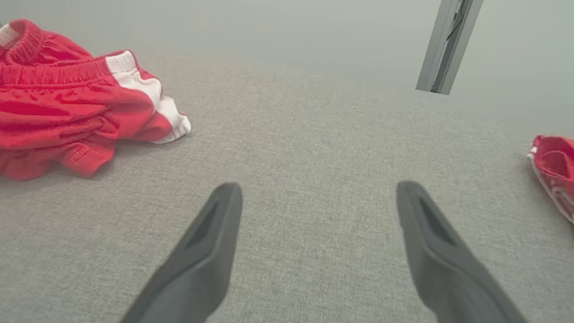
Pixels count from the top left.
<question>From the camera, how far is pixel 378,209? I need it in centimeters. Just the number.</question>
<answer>25.8</answer>
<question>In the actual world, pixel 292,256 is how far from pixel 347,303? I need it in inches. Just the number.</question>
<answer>1.6</answer>
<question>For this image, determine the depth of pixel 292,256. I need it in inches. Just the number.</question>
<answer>8.8</answer>
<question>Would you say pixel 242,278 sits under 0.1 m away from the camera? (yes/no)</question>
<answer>no</answer>
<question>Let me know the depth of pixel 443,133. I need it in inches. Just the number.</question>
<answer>14.1</answer>
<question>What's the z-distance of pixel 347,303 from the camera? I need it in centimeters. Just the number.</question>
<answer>20.1</answer>
